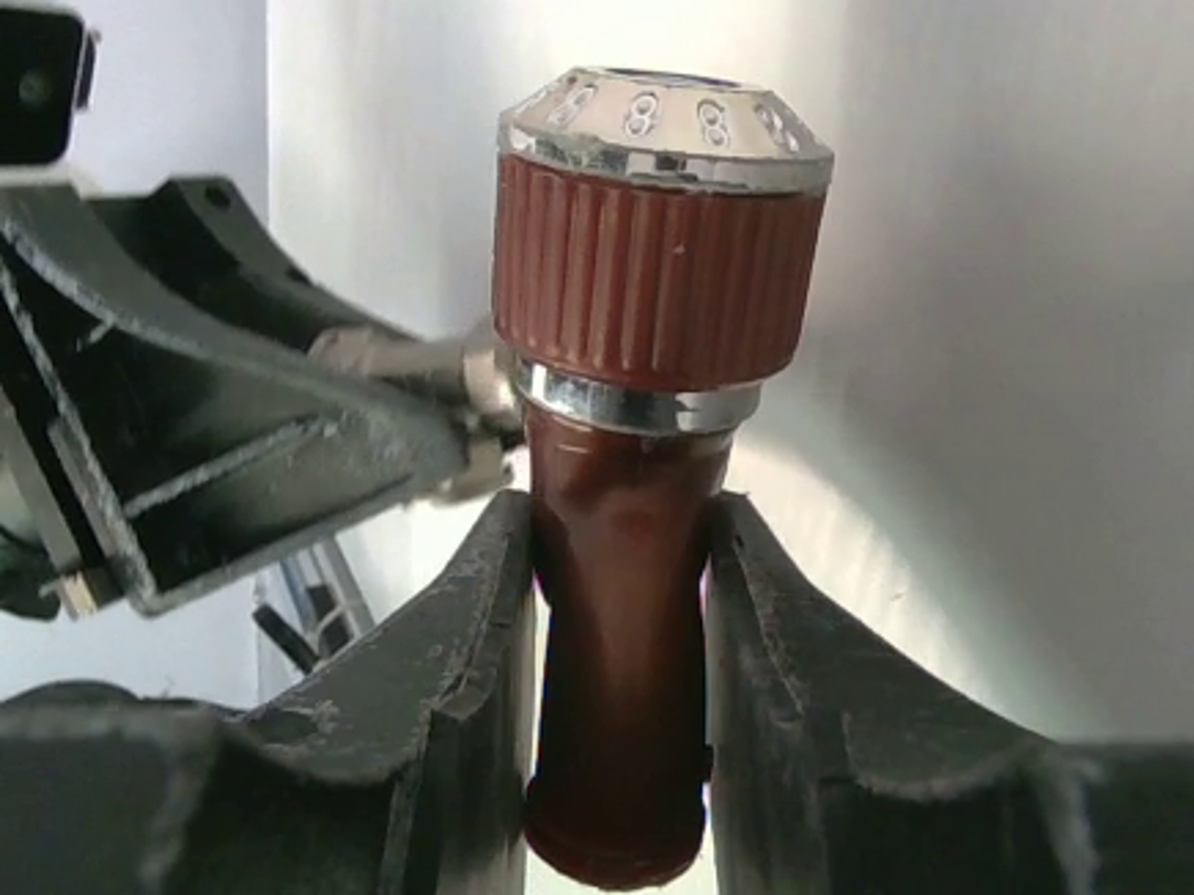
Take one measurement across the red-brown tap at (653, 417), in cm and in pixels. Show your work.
Real size: about 9.3 cm
Edges: (632, 889), (669, 74)
Size in the image = sqrt((669 - 632)^2 + (889 - 74)^2) = 816 px
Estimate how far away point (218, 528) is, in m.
0.239
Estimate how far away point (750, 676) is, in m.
0.091
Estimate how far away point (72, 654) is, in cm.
69.2
